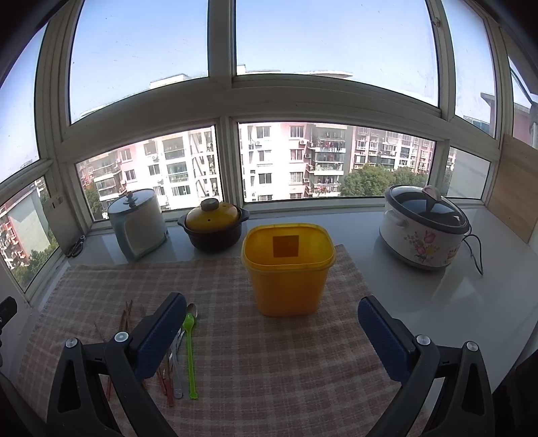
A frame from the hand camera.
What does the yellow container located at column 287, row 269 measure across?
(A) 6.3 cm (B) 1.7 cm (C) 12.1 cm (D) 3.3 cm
C
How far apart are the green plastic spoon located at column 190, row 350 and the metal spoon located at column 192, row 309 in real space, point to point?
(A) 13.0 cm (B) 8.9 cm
B
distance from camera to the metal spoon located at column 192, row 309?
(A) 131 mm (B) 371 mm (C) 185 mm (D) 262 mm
B
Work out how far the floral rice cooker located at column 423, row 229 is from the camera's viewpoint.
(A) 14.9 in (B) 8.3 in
A
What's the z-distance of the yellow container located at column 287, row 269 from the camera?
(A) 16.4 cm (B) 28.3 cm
B
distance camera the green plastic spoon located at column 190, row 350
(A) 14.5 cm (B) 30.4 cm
B
